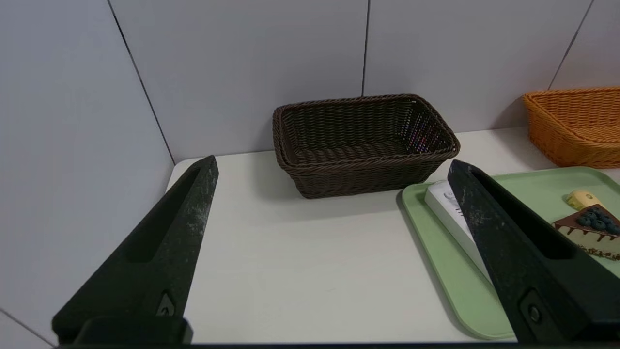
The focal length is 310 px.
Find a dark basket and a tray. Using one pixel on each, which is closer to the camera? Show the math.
Dark basket: at (364, 144), depth ≈ 66.0 cm
Tray: at (541, 188), depth ≈ 55.0 cm
Depths: 55.0 < 66.0
Closer: tray
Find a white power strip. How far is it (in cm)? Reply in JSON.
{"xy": [440, 199], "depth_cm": 49.9}
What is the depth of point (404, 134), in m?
0.652
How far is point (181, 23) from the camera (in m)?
0.501
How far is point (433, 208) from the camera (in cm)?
51.4
